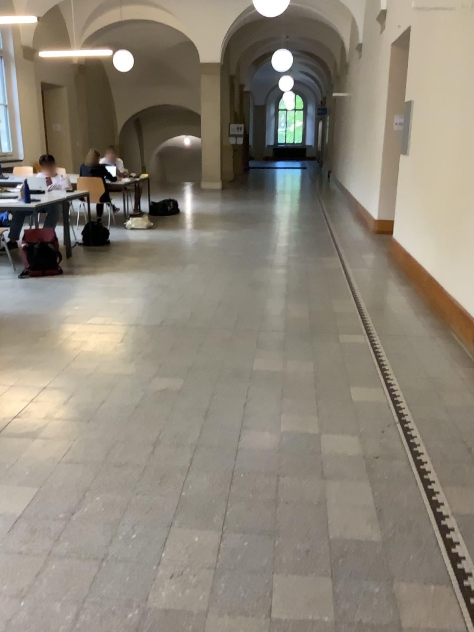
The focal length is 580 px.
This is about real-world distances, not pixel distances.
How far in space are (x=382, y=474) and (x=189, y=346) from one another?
77.5 inches

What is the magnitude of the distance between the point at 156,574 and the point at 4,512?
0.74 metres

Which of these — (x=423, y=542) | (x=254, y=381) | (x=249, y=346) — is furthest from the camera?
(x=249, y=346)

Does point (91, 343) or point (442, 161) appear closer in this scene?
point (91, 343)

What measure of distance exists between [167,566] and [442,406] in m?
1.92

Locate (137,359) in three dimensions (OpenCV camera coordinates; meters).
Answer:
(-0.68, 0.30, 3.96)

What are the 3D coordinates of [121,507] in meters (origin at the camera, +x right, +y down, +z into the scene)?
(-0.47, 0.78, 2.37)

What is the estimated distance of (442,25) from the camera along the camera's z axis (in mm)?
4672

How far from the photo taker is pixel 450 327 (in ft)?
14.7

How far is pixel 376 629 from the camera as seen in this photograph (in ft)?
5.85

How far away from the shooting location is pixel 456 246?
4.63m

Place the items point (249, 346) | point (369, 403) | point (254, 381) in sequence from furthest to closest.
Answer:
point (249, 346) → point (254, 381) → point (369, 403)

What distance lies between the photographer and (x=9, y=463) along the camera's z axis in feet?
8.76

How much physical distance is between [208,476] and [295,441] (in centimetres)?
53

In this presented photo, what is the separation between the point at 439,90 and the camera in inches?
191

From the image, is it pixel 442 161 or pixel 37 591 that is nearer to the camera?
pixel 37 591

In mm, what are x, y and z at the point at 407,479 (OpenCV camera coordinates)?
(755, 727, 2577)

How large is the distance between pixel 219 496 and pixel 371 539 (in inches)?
25.3

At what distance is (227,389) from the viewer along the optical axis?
3.51m

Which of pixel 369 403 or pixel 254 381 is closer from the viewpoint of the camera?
pixel 369 403

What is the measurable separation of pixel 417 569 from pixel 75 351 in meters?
2.78

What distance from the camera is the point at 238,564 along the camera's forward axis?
2050 millimetres

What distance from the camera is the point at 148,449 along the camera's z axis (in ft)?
9.24
